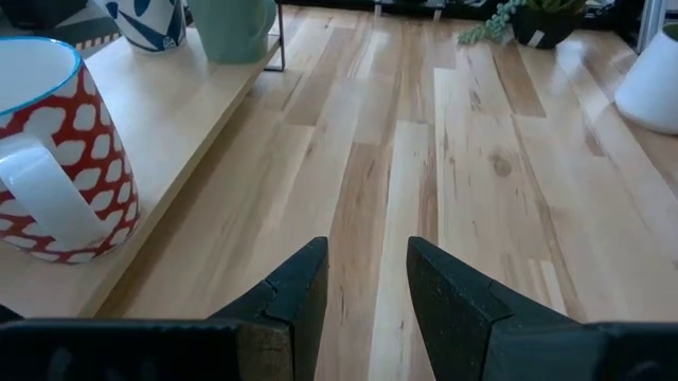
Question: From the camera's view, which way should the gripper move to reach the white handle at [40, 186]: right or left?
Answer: Left

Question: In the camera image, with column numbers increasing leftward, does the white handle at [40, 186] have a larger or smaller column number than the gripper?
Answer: Larger

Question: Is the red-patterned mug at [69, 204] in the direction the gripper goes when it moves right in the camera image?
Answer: No

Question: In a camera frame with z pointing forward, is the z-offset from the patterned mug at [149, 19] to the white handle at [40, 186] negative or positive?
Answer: Negative

